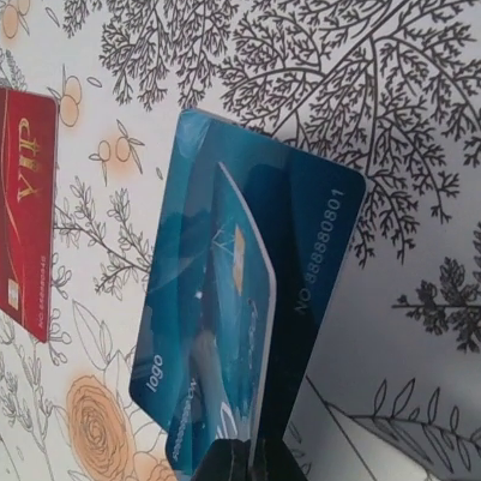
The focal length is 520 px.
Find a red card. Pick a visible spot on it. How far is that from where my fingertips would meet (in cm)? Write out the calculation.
Where the fingertips would meet: pixel (256, 464), depth ≈ 9.5 cm
Red card: pixel (19, 205), depth ≈ 18.6 cm
Forward = object depth - fingertip depth = 18.6 - 9.5 = 9.1 cm
Right of the fingertips ≈ -8.4 cm
Down from the fingertips ≈ -6.1 cm
Straight-line distance = sqrt(forward^2 + right^2 + down^2) = sqrt(9.1^2 + (-8.4)^2 + (-6.1)^2) = 13.8 cm
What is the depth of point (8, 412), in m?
0.220
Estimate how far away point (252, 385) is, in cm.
9.7
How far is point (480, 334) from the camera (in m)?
0.085
